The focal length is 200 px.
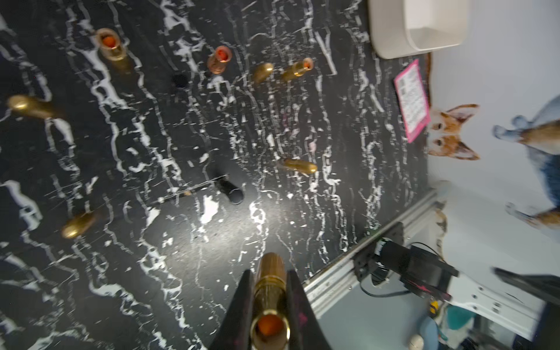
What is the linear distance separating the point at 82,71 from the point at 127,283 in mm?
248

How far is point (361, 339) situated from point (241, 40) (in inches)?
28.08

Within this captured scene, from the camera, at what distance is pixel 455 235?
627 mm

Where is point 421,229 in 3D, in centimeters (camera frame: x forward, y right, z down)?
(61.2, 46.2, 17.3)

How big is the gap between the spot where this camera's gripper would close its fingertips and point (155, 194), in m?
0.231

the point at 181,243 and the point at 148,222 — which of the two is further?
the point at 181,243

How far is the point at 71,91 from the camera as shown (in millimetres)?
213

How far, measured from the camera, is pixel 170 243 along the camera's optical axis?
0.911 ft

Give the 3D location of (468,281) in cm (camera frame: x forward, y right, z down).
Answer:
(36.8, 36.9, 19.5)

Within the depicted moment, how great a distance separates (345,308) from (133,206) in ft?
1.664

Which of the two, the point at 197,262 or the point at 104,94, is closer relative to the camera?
the point at 104,94

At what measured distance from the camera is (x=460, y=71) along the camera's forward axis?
0.510 m

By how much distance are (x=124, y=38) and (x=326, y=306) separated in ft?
1.859

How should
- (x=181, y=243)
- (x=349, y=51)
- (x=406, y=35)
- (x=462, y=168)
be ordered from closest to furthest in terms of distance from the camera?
(x=181, y=243)
(x=406, y=35)
(x=349, y=51)
(x=462, y=168)

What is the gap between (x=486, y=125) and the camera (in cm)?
50.0

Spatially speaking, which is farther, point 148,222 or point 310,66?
point 310,66

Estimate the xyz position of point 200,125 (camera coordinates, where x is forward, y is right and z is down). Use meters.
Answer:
(0.279, -0.104, -0.060)

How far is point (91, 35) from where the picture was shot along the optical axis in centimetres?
21.5

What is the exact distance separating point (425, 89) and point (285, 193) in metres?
0.494

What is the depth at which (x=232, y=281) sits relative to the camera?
32.9cm

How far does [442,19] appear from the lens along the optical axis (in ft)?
1.557

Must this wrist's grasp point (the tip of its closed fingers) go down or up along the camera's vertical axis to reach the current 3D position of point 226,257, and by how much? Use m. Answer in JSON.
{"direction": "down", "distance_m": 0.082}

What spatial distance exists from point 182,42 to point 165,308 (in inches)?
13.71

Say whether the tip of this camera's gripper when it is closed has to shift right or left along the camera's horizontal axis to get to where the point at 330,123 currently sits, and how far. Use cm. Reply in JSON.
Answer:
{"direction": "right", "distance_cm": 11.4}

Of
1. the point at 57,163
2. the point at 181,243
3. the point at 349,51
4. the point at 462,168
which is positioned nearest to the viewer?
the point at 57,163

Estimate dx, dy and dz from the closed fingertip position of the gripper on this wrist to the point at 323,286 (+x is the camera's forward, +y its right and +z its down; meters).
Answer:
(0.340, 0.110, 0.190)

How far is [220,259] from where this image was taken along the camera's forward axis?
1.036 feet
